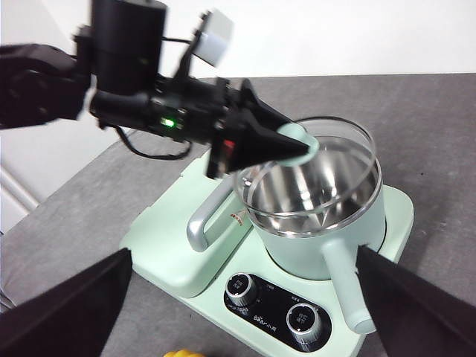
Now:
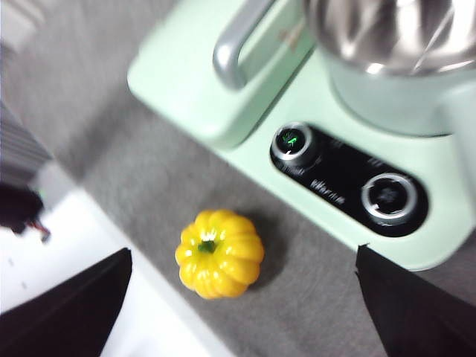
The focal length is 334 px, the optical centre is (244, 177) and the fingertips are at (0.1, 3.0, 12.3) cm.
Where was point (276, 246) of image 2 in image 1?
out of view
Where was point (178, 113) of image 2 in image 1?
[158, 268]
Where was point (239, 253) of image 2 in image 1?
out of view
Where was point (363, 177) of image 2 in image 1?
[286, 307]
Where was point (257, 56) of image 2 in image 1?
[217, 228]
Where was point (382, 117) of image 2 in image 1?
[295, 265]
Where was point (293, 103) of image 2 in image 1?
[240, 260]
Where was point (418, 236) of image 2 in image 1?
[326, 349]
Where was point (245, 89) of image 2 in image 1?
[208, 249]
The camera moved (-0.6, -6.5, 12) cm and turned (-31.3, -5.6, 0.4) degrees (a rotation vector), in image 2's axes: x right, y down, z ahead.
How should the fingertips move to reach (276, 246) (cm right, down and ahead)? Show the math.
In image 1: out of view, so can't triangulate
Depth ~ 32.9 cm
Right of the camera = (x - centre x) * depth / focal length = (276 - 244) * 32.9 / 334 = 3.2 cm
Down from the camera = (y - centre y) * depth / focal length = (246 - 177) * 32.9 / 334 = 6.8 cm
Offset = (right, down, depth) - fingertips = (3.2, 6.8, 32.9) - (0.1, 3.0, 12.3) = (3.1, 3.8, 20.6) cm
Between the fingers? no
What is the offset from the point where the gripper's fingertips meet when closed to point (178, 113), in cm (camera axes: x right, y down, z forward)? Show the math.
In image 1: (158, 268)
Lens distortion: small
With the camera's turn undone = (158, 268) rotated by (31.3, 5.6, -0.4) degrees = (193, 81)
Disparity in y = 81 - 113 = -32 px
Pixels from centre = 81 - 177 = -96 px
Depth = (focal length * move down - pixels from centre * move ahead) / disparity = (334 * (-6.5) - (-96) * 12) / (-32) = (-2171 - (-1152)) / (-32) = -1019 / (-32) = 31.8 cm
Right of the camera = (x - centre x) * depth / focal length = (178 - 244) * 31.8 / 334 = -6.3 cm
Down from the camera = (y - centre y) * depth / focal length = (113 - 177) * 31.8 / 334 = -6.1 cm
Offset = (right, down, depth) - fingertips = (-6.3, -6.1, 31.8) - (0.1, 3.0, 12.3) = (-6.4, -9.1, 19.5) cm
Between the fingers? no
